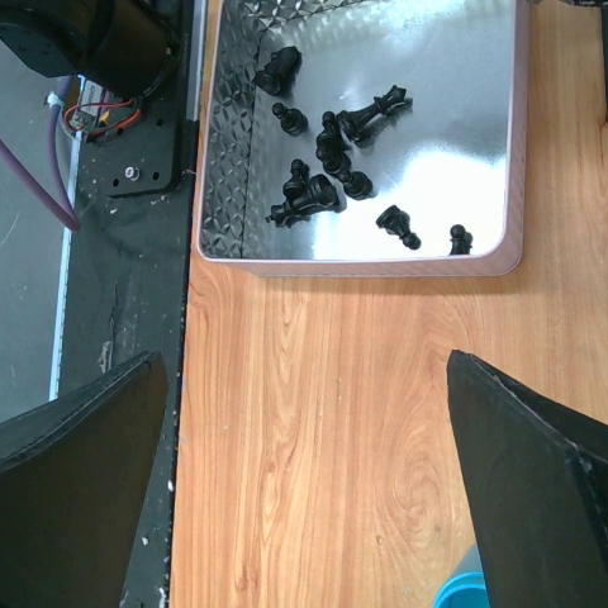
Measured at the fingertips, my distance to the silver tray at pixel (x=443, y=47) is 24.1 centimetres.
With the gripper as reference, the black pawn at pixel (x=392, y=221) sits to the right.
